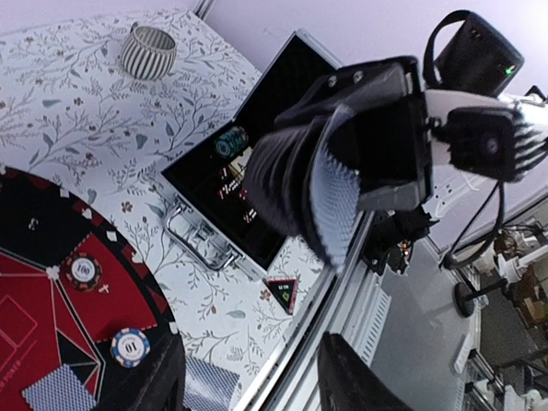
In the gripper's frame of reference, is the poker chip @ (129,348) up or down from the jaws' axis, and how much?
down: 0.176 meters
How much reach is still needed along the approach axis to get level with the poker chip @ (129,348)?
~0.114 meters
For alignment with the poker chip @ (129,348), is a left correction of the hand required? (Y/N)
Y
